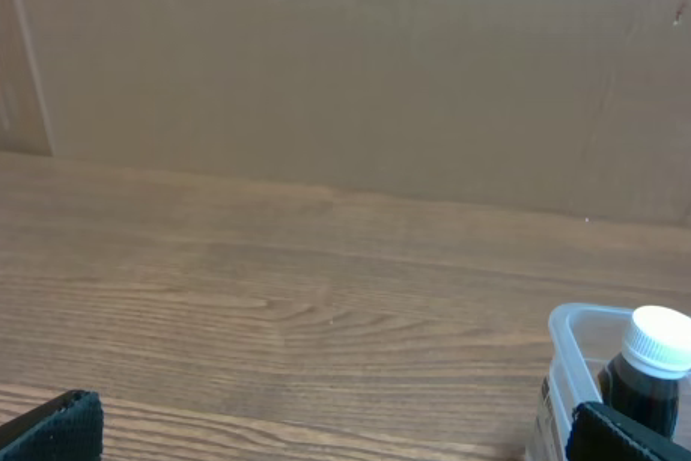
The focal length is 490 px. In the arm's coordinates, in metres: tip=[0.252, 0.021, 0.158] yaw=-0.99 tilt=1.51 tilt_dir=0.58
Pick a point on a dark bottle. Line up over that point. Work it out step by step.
Dark bottle: pixel (648, 381)
Where the gripper would land: below the image
Offset right in the image ≈ 0.152 m
Offset up in the image ≈ 0.099 m
Image right, in the arm's axes = (cos(yaw), sin(yaw)) = (cos(-0.99), sin(-0.99)) = (0.549, -0.836)
Image up, in the arm's axes = (-sin(yaw), cos(yaw)) = (0.836, 0.549)
Move = offset right × image right + offset up × image up = 0.152 × (0.549, -0.836) + 0.099 × (0.836, 0.549) = (0.166, -0.073) m
Goal = tip + move = (0.252, 0.021) + (0.166, -0.073) = (0.418, -0.052) m
Distance to move = √(0.166² + (-0.073)²) = 0.181 m
Lined up already (within 0.02 m)? 0.181 ≥ 0.02, so no
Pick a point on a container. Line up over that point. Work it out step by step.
Container: pixel (571, 350)
Where the gripper would land: below the image
Offset right in the image ≈ 0.118 m
Offset up in the image ≈ 0.110 m
Image right, in the arm's axes = (cos(yaw), sin(yaw)) = (cos(-0.99), sin(-0.99)) = (0.549, -0.836)
Image up, in the arm's axes = (-sin(yaw), cos(yaw)) = (0.836, 0.549)
Move = offset right × image right + offset up × image up = 0.118 × (0.549, -0.836) + 0.110 × (0.836, 0.549) = (0.157, -0.038) m
Goal = tip + move = (0.252, 0.021) + (0.157, -0.038) = (0.409, -0.017) m
Distance to move = √(0.157² + (-0.038)²) = 0.162 m
Lined up already (within 0.02 m)? 0.162 ≥ 0.02, so no
